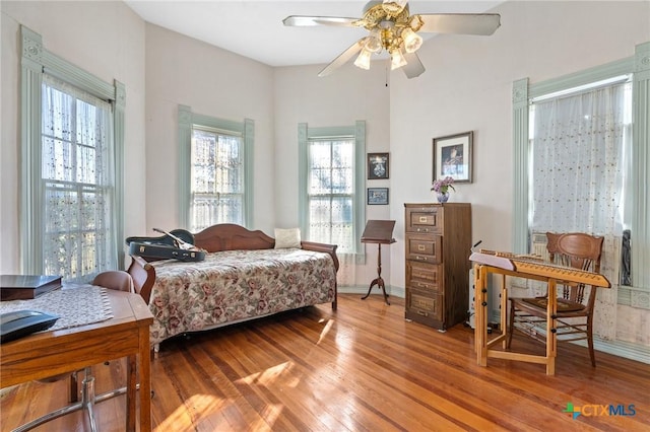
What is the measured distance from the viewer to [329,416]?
1776 mm

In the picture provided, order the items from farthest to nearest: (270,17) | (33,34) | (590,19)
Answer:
(270,17)
(590,19)
(33,34)

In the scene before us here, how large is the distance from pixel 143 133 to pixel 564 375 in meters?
4.58

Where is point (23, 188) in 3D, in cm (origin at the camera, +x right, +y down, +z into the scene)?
(-208, -19, 210)

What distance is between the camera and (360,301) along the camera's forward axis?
406 centimetres

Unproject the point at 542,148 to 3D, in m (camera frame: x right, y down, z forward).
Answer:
(2.08, -0.65, 2.91)

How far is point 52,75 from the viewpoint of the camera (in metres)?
2.34

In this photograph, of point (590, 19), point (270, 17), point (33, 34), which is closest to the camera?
point (33, 34)

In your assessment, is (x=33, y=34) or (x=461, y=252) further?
(x=461, y=252)

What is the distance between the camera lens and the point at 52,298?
1376 millimetres

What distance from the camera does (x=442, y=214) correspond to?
3059 mm

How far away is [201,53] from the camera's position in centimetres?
397

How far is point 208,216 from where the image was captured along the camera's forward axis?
404cm

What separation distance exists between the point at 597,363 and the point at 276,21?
176 inches

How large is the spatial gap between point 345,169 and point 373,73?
142 centimetres

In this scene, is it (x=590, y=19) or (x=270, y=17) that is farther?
(x=270, y=17)

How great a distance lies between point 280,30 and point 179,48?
1.29 m

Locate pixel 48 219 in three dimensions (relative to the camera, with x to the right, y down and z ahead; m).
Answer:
(-2.11, 0.03, 2.32)

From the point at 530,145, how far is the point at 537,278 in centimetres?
139

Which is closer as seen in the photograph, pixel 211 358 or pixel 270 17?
pixel 211 358

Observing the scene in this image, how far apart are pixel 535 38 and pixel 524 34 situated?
117 millimetres

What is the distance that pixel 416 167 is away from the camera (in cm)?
400

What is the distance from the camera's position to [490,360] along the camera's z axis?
2459 mm
